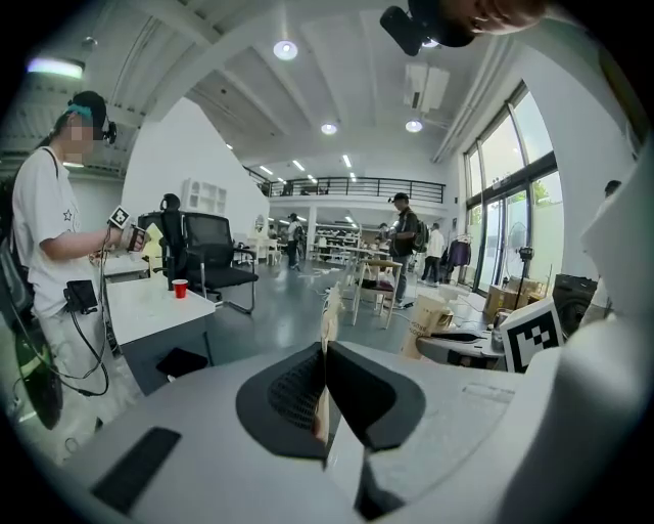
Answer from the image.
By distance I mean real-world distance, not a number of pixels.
Find the distance between the spot at pixel [379, 377] and the spot at pixel [341, 159]. Round it. Reply in plain English.
=> About 737 centimetres, straight-line.
the depth at the spot at pixel [379, 377]? Round it. Reply in plain English.
=> I'd say 7 centimetres.
Report the depth value at the spot at pixel [380, 148]. Round it. Reply in plain English.
=> Its depth is about 496 centimetres.
Quick check: how far is the spot at pixel [417, 326] from the spot at pixel [290, 207]? Round it. Reply in plain English.
=> Looks like 675 centimetres.
Ranking the spot at pixel [406, 308] and the spot at pixel [290, 207] by distance from the camera, which comes out farther? Reply in plain English.
=> The spot at pixel [290, 207], by depth.
